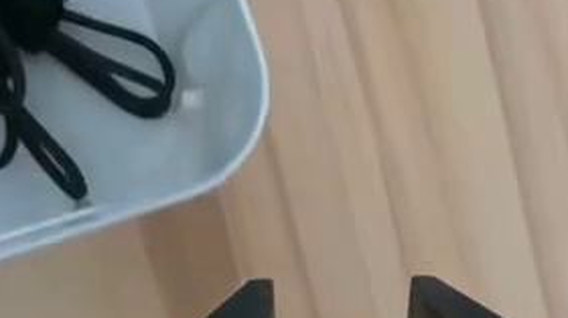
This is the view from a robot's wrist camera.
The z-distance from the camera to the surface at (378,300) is 23.7 cm.
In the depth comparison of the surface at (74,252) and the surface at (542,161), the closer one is the surface at (74,252).
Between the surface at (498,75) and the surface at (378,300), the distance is 9.9 cm.
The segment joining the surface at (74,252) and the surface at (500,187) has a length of 15.8 cm.
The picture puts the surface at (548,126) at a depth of 26.2 cm.
